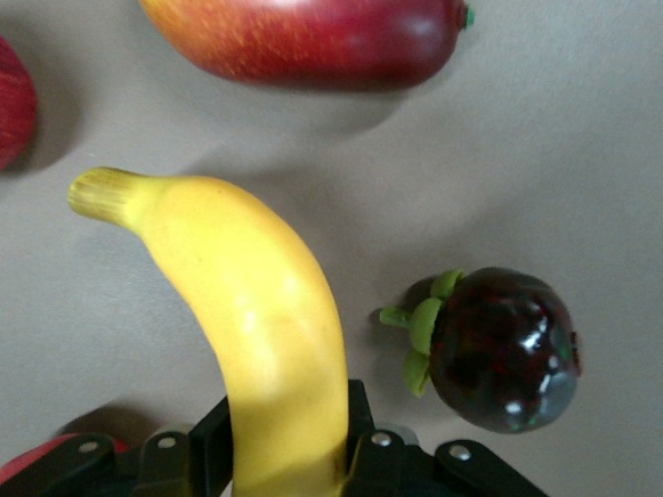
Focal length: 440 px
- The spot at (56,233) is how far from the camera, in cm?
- about 20.2 cm
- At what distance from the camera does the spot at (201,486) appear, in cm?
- about 9.0 cm
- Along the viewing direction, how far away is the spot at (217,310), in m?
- about 0.118 m
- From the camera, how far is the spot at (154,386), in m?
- about 0.210 m
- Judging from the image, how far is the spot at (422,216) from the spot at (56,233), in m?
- about 0.169 m
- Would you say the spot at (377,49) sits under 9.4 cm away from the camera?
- no
